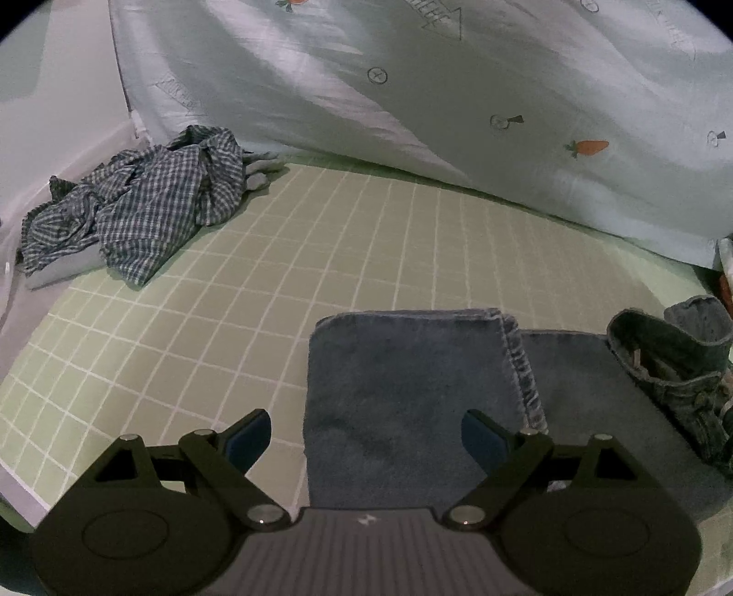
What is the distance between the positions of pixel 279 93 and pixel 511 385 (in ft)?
1.739

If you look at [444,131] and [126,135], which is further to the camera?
[126,135]

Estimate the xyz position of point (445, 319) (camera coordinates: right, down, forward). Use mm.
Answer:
(65, -10, 274)

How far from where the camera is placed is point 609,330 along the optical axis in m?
0.321

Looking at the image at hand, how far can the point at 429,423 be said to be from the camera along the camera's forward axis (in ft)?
0.753

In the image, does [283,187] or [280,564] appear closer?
[280,564]

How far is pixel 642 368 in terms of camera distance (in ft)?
0.960

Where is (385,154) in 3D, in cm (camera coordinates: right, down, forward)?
(3.0, -28.6, 49.4)

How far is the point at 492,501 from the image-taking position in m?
0.062

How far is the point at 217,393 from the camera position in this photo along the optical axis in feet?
0.821

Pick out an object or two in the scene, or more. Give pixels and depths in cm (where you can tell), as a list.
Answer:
- jeans (678, 362)
- crumpled checked shirt (137, 216): 30.4 cm
- green grid mat (275, 284): 33.4 cm

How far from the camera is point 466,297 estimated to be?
34.9 centimetres

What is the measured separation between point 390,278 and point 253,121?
41.5 cm

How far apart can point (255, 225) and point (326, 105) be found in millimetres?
234

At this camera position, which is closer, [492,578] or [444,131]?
[492,578]

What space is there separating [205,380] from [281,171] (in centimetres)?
39.8

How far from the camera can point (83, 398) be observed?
0.224 metres

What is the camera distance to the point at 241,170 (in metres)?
0.409
